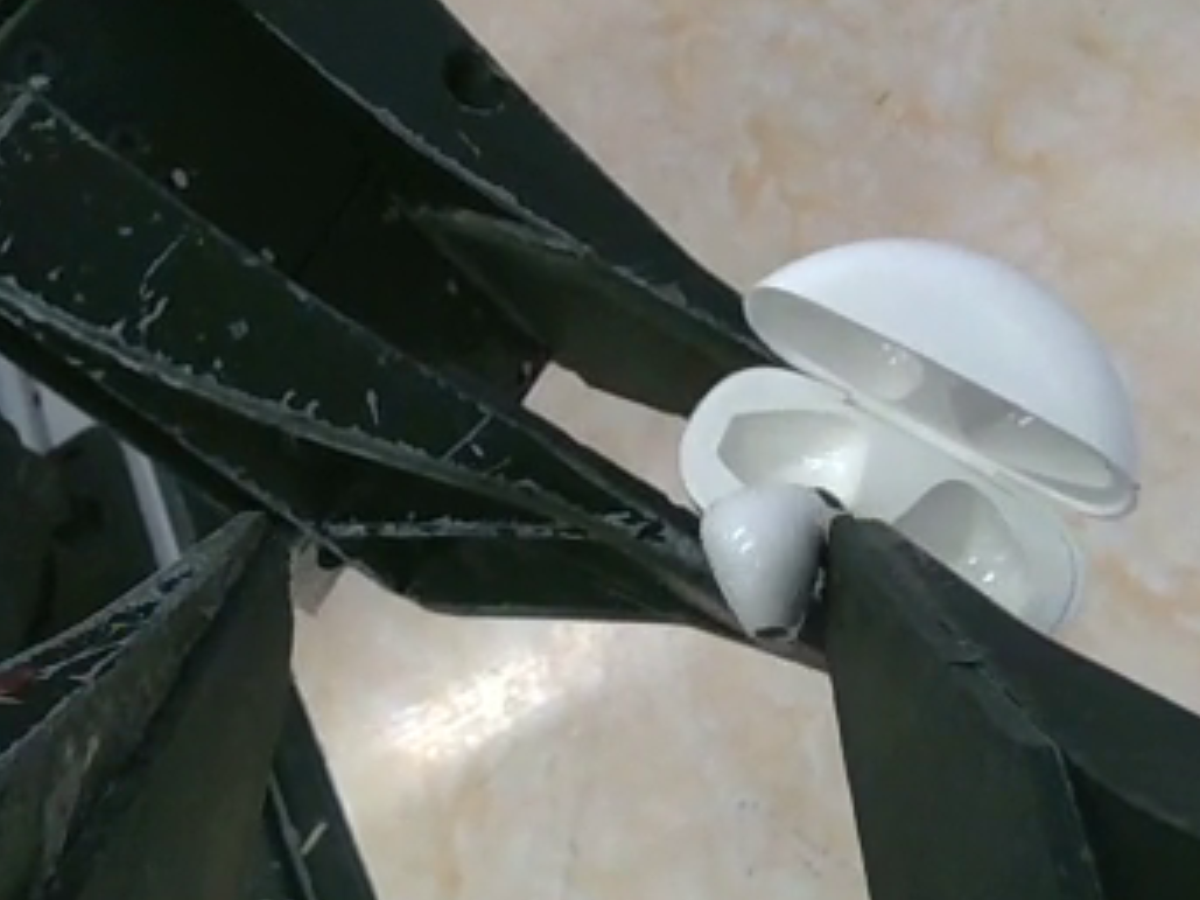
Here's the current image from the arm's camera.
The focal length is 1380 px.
Cutting away the image from the bottom up, is the lid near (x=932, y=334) gone before the white earbud near (x=760, y=534)?
(A) yes
(B) no
(B) no
If the hand sits mid-frame, which side of it, left or right, has more room to spare because of the lid?
(A) right
(B) left
(B) left
Should a planner that only sees the left half of the picture be able to grasp the lid?
(A) yes
(B) no
(B) no
